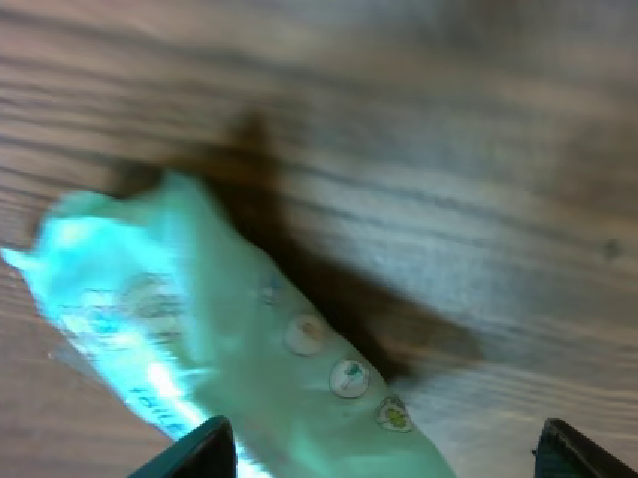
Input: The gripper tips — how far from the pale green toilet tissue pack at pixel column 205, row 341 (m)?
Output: 0.048 metres.
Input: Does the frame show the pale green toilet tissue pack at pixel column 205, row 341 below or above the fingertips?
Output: Above.
